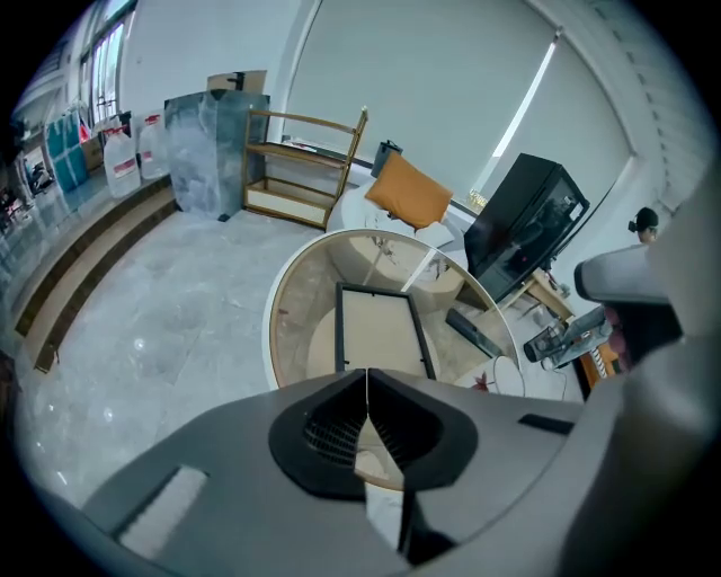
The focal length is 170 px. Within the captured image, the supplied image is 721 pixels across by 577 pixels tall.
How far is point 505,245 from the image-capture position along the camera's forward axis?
0.789 metres

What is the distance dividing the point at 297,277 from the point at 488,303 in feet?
1.752

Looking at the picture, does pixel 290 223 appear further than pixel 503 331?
Yes

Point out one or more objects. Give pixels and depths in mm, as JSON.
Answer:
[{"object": "wooden shelf", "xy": [299, 169], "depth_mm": 1105}]

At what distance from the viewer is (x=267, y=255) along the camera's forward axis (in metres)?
0.853

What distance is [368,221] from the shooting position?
0.929 m

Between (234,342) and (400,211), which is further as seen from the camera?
(400,211)

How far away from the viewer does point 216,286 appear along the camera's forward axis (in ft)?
2.083

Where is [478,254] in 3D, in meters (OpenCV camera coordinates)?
(0.731, -0.205, 0.978)

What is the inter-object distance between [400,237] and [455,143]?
1.252m

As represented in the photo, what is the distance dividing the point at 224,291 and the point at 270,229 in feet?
1.725

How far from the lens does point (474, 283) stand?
1.618 feet

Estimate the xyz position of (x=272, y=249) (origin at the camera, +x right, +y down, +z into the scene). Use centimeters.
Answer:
(-53.4, -20.6, 88.7)

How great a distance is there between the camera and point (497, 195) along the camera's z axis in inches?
34.53

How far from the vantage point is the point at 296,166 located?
1.088 metres

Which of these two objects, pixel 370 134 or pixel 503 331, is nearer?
pixel 503 331

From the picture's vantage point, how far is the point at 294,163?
1.077m

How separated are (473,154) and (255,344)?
1.909 m
